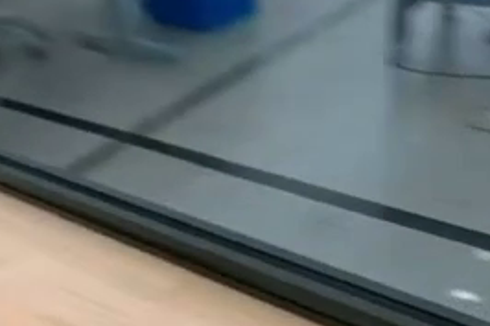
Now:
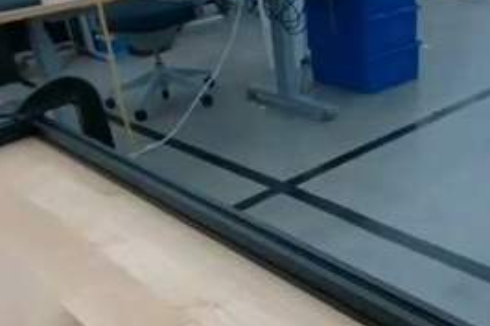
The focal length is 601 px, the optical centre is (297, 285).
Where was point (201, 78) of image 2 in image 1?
[23, 26]
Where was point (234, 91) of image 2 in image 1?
[65, 39]
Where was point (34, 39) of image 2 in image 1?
out of view
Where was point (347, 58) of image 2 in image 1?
out of view
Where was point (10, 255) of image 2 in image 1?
out of view
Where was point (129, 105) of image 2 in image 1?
out of view
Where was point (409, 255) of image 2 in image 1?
[268, 192]
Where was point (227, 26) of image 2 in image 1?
out of view
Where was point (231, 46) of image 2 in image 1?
out of view
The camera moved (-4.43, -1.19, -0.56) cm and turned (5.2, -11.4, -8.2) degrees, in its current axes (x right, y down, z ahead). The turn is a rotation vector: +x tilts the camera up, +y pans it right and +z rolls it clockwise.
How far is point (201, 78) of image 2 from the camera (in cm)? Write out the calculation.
Same point in image 1: (23, 26)
Lens distortion: small
Corrected for the turn = (23, 26) rotated by (-5.2, 11.4, 8.2) degrees = (195, 77)
Disparity in x = 195 − 201 = -6 px, too small to triangulate
Depth by eye ≈ 353.0 cm
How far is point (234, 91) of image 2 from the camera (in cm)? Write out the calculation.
Same point in image 1: (65, 39)
Lens distortion: small
Corrected for the turn = (65, 39) rotated by (-5.2, 11.4, 8.2) degrees = (229, 91)
Disparity in x = 229 − 234 = -5 px, too small to triangulate
Depth by eye ≈ 365.8 cm
